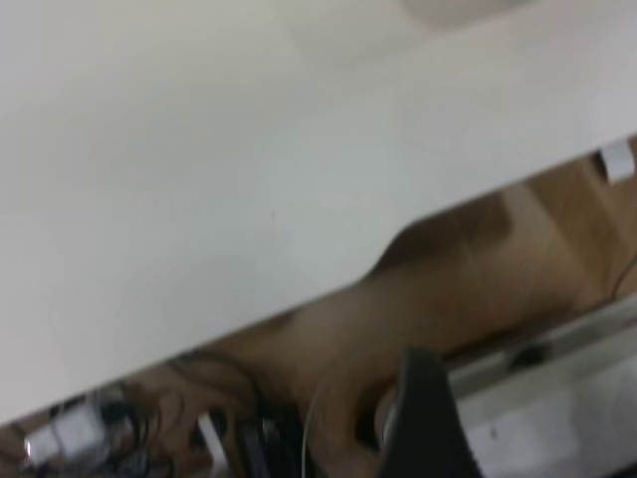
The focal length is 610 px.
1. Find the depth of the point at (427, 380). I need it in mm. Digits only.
108
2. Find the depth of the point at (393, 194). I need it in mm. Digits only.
431
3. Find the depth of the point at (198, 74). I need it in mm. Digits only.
430
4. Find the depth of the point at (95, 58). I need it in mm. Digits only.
426
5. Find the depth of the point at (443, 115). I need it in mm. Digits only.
440
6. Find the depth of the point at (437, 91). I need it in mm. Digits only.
441
